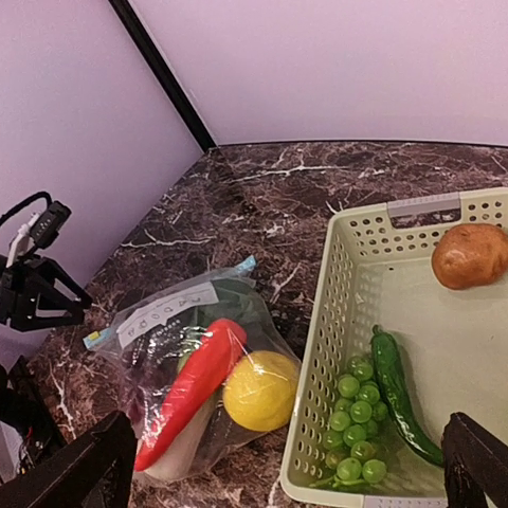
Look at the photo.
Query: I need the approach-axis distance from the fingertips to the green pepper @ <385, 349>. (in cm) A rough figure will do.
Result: 19 cm along the approach axis.
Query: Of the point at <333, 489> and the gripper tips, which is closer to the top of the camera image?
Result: The gripper tips are nearer the top of the camera image than the point at <333, 489>.
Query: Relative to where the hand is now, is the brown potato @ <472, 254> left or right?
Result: I'd say right.
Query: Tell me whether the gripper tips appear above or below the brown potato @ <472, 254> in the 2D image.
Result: In the 2D image, the gripper tips are below the brown potato @ <472, 254>.
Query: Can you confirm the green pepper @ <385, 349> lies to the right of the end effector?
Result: yes
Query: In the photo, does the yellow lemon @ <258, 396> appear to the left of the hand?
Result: yes
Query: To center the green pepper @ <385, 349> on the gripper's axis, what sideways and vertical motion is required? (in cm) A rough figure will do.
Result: To center the green pepper @ <385, 349> on the tool axis, the gripper moves 9 cm right and 13 cm down.
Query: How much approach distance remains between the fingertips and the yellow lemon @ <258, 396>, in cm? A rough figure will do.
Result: The yellow lemon @ <258, 396>: 16 cm.
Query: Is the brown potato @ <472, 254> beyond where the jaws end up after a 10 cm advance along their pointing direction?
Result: yes
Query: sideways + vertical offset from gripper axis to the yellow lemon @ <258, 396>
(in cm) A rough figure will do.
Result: To center the yellow lemon @ <258, 396> on the tool axis, the gripper moves 3 cm left and 16 cm down.
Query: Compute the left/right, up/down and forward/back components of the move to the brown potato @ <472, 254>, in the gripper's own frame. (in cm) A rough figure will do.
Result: The gripper should go 18 cm right, 5 cm down and 23 cm forward.
